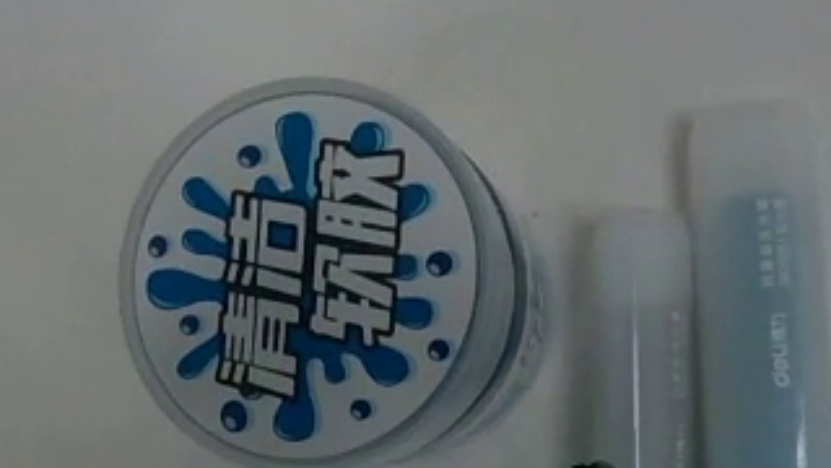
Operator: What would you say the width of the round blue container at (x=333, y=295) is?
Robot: 2.6 inches
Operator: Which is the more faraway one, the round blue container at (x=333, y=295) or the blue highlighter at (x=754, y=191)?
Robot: The blue highlighter
